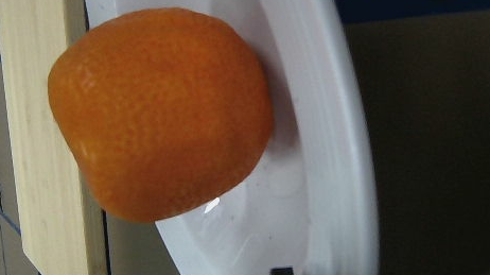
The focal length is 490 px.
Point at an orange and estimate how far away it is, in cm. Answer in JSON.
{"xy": [161, 116], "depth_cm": 15.2}
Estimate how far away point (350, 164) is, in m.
0.102
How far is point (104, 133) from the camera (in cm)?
14.9
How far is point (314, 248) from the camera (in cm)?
12.7
